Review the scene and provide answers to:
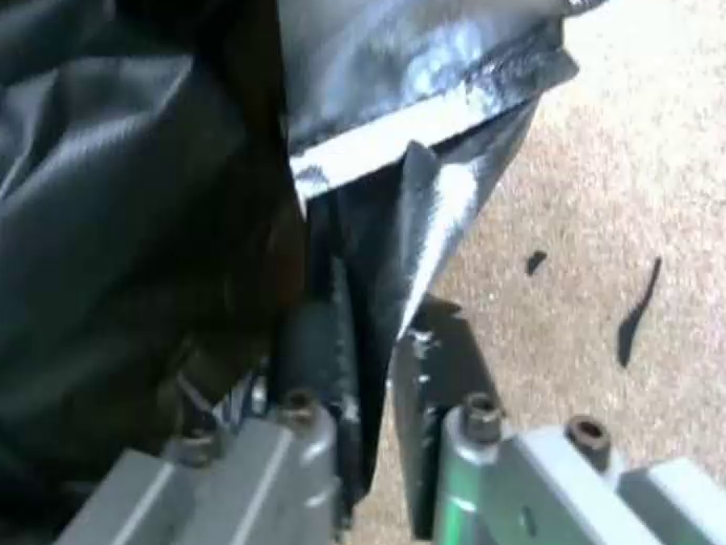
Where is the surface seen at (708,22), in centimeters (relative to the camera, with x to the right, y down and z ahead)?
(23.9, -13.0, 36.6)

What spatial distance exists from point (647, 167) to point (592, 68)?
67 mm

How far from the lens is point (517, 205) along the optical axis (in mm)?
360

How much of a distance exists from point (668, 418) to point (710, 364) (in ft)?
0.114

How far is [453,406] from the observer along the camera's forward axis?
0.319 feet

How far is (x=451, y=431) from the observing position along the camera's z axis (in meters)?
0.092

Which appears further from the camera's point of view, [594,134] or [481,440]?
[594,134]

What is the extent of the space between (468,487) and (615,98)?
33.9 centimetres

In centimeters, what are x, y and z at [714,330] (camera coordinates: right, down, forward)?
(20.9, 2.6, 31.7)

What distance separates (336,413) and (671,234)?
1.029 ft

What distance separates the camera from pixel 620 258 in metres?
0.337

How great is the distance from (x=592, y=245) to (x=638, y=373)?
6.6 cm

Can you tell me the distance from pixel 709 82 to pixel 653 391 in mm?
165

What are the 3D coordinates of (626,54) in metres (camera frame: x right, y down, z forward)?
(0.186, -0.116, 0.372)

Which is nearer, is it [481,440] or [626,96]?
[481,440]

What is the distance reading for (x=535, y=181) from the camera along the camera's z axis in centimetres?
36.2

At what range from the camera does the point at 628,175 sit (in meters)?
0.350

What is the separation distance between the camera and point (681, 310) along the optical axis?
0.323 meters

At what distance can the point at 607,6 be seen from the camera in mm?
385

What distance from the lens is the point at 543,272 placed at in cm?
34.5
